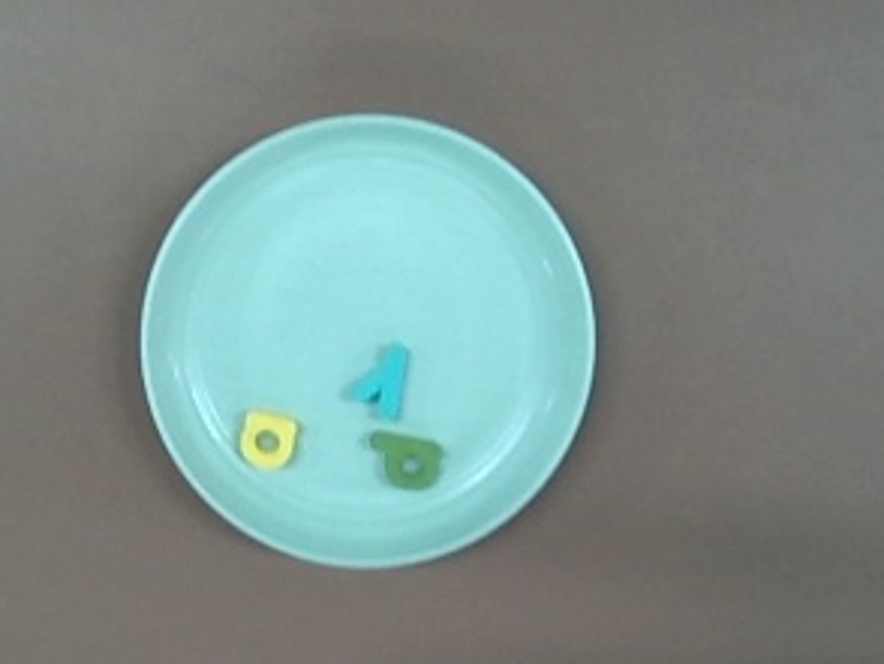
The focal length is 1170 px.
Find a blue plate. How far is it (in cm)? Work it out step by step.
Location: (368, 301)
Edge pixels: (142, 341), (593, 341)
Size in the image = 593 - 142 = 451 px
True size ≈ 19.8 cm
Distance from the camera = focal length · true size / size in the image = 1170 · 19.8 / 451 = 51.4 cm
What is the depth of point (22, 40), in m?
0.516
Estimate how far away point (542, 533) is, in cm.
54.8
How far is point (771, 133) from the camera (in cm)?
51.6
